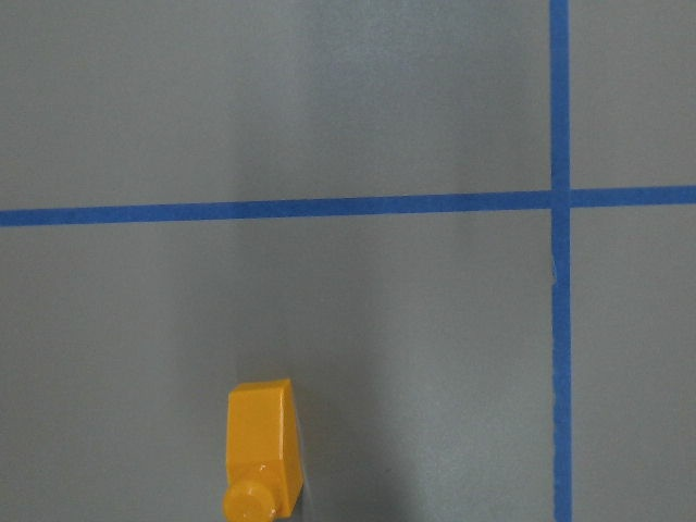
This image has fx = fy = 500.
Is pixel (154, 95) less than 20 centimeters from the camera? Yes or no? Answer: no
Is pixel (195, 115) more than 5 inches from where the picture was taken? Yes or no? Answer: yes
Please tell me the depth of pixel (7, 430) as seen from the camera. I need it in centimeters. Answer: Maybe 31.0 centimeters.
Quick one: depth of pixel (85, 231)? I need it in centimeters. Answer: Roughly 30.0 centimeters.
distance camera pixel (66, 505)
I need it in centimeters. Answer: Somewhere near 30.9 centimeters.
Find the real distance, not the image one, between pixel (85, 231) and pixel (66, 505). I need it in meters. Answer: Estimated: 0.170 meters.
